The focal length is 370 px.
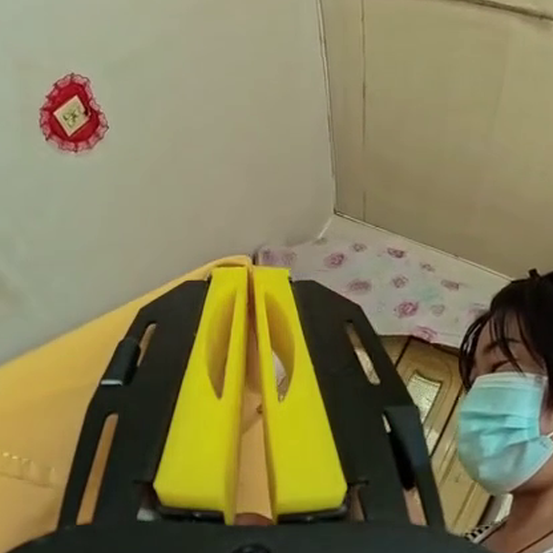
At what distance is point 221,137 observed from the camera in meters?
1.686

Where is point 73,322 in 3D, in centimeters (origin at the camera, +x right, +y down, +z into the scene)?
(-85.3, 19.2, 143.3)

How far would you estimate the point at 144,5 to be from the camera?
1.106m

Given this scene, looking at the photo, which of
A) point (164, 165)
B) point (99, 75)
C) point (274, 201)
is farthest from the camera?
point (274, 201)

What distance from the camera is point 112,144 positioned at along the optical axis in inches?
50.14

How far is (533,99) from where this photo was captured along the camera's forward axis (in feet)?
4.582

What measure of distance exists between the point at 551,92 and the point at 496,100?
0.277m

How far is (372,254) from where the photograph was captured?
2411 mm

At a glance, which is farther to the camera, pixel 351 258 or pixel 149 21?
pixel 351 258

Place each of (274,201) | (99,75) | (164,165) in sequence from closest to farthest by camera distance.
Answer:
1. (99,75)
2. (164,165)
3. (274,201)

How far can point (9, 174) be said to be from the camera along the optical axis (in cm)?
100.9

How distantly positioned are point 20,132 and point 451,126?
76.72 inches

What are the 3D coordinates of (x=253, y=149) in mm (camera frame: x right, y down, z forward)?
(-117, -661, 1889)

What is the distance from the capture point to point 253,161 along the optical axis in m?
1.926

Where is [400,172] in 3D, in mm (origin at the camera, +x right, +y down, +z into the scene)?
(774, -645, 2217)

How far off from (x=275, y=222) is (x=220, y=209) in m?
0.508

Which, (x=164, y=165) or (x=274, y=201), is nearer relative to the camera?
(x=164, y=165)

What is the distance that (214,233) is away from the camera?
1928 millimetres

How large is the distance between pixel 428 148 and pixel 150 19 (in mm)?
1570

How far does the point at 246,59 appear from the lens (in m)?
1.594

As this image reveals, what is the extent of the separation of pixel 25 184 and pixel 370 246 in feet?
6.730

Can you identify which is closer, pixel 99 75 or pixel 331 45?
pixel 99 75

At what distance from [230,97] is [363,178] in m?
1.149
